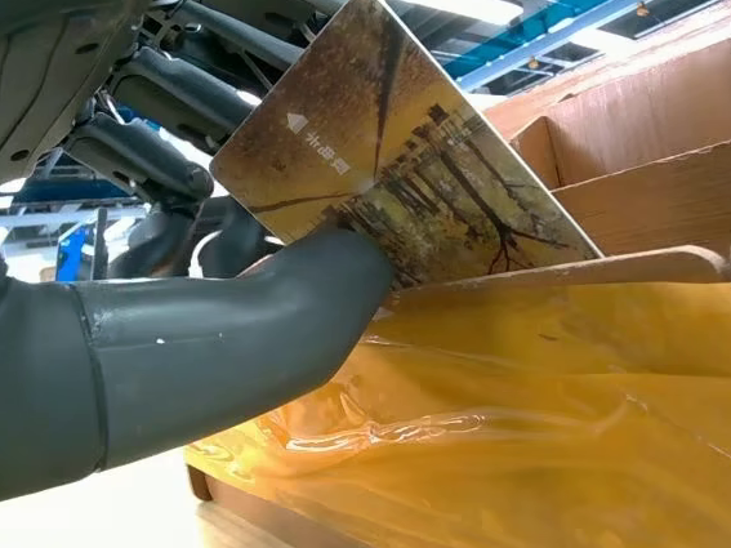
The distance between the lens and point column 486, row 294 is 8 cm.
